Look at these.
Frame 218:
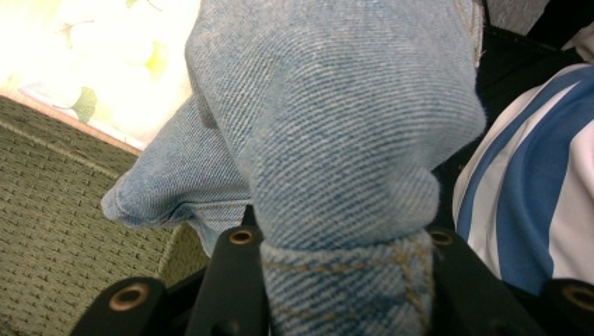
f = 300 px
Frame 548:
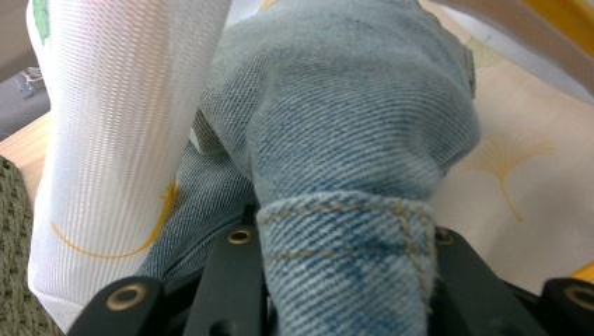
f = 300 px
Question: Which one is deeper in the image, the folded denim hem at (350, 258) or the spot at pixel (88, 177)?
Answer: the spot at pixel (88, 177)

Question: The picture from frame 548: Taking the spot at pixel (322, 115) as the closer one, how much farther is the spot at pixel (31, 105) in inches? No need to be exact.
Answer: approximately 74 in

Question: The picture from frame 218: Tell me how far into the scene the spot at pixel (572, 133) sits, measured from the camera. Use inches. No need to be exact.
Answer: approximately 12 in

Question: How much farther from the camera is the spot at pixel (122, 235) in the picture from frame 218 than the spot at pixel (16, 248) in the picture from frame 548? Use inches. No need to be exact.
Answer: 6 in

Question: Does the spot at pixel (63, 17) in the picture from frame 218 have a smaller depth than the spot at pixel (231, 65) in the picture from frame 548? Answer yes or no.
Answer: no

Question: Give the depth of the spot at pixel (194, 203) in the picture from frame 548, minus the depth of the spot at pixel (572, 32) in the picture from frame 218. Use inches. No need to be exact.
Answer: -11 in

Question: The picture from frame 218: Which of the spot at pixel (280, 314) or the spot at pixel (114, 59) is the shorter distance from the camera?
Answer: the spot at pixel (280, 314)

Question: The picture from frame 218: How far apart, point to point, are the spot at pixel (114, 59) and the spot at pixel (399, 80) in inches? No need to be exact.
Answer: approximately 17 in

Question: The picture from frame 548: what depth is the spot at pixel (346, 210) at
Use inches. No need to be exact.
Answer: approximately 2 in

